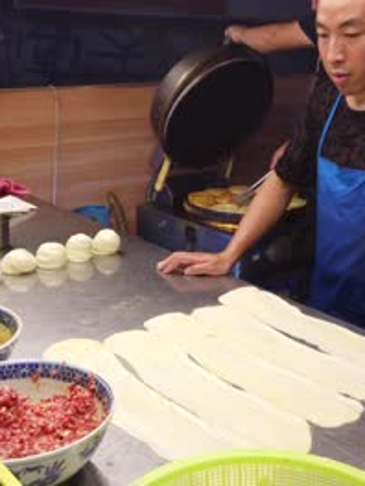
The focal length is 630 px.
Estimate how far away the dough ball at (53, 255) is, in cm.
207.8
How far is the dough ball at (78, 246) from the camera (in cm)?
215.4
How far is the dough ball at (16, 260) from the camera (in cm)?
202.1
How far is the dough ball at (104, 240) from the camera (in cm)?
221.9
